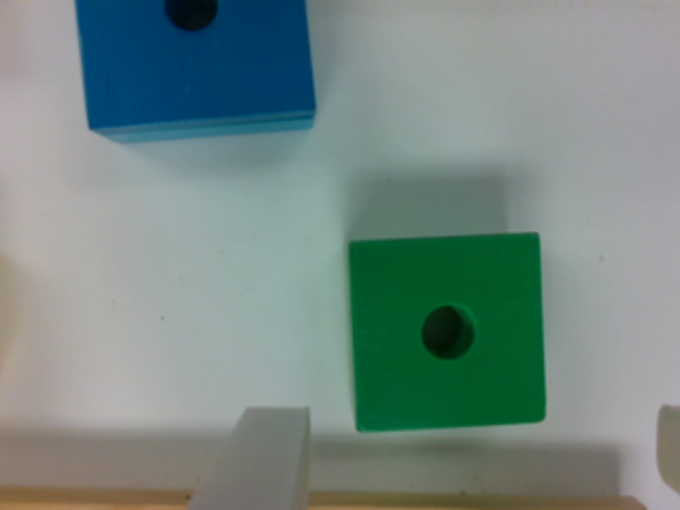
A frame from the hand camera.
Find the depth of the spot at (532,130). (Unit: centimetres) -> 23.3 cm
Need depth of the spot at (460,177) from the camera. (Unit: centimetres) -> 23.3 cm
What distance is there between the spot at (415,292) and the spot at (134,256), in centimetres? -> 9.9 cm
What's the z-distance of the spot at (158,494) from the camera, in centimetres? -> 22.9 cm
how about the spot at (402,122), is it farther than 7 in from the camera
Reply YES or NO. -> YES
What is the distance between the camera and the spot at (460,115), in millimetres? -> 232 mm
